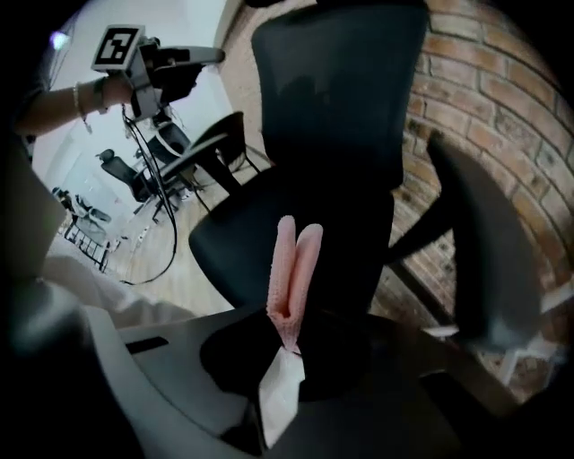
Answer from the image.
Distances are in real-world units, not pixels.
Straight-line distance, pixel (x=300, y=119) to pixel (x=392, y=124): 25.4 cm.
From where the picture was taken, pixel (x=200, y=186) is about 73.9 cm away.
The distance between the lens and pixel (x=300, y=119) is 34.1 cm.
